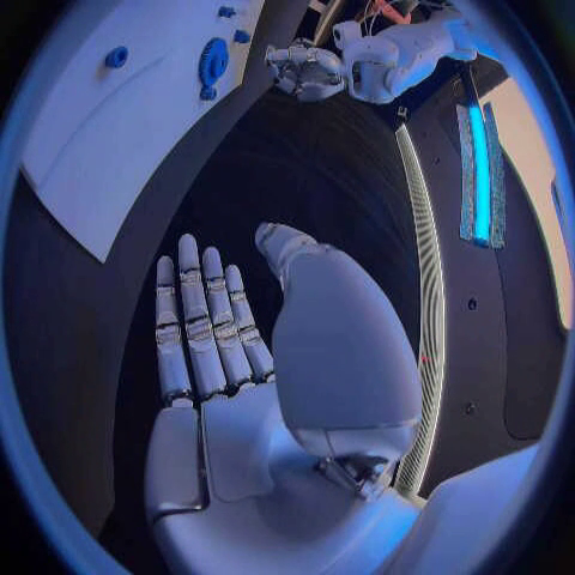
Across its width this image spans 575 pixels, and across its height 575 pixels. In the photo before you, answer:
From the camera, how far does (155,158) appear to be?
0.143 meters

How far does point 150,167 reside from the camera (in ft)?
0.465

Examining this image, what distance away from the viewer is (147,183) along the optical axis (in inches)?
5.97

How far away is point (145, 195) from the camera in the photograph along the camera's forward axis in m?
0.157

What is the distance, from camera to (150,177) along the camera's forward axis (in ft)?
0.496

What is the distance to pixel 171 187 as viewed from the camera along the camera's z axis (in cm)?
21.9

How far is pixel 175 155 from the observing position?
18.4 cm

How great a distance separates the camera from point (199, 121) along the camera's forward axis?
0.197 meters

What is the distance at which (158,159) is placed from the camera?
5.96 inches
